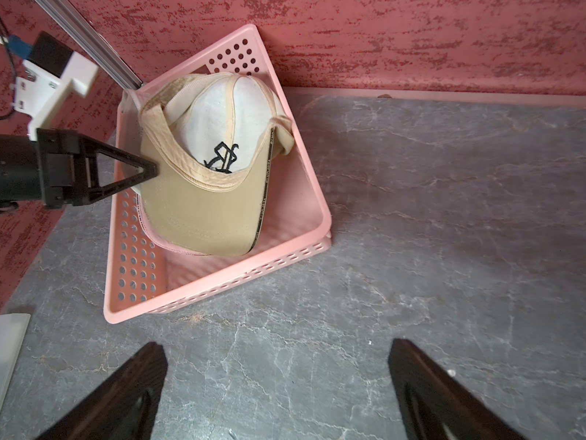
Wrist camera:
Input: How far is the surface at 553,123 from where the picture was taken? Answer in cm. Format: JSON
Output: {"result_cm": 27.9}
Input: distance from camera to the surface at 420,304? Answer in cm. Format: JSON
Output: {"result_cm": 25.3}
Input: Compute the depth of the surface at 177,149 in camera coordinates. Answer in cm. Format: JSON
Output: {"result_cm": 30.6}
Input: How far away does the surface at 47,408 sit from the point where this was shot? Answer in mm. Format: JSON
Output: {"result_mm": 318}
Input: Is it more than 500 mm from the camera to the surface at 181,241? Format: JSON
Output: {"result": false}
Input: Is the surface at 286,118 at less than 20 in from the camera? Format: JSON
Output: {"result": true}
